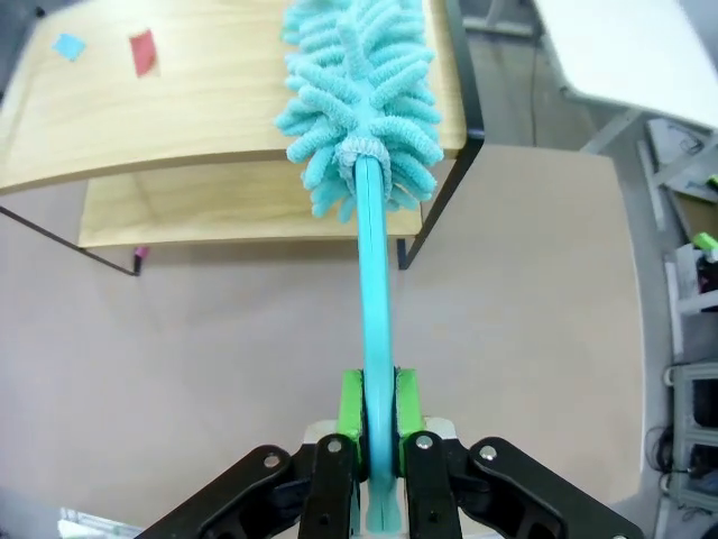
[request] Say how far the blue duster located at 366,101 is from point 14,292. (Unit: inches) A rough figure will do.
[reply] 29 in.
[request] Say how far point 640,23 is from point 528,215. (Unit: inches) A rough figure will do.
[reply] 29 in.
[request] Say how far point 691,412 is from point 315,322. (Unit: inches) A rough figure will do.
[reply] 66 in.
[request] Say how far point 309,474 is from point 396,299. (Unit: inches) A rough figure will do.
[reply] 18 in.
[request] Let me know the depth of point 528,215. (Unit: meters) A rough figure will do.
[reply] 0.60 m.
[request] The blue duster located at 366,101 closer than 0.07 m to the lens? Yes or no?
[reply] No.
